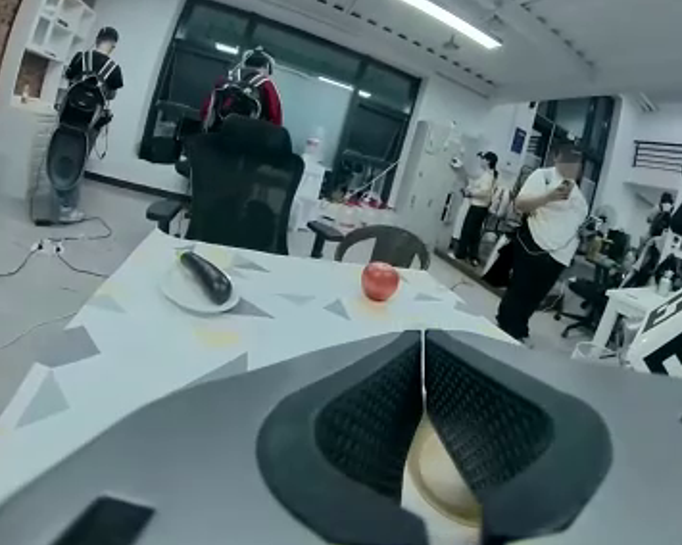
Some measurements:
What distance separates the point at (475, 217) from the camera?
Answer:
348 centimetres
Is the point at (218, 323) nearer to the point the photo was taken from than the point at (646, 292)?
Answer:
yep
How much distance separates the camera from the point at (218, 375)?
Answer:
35 centimetres
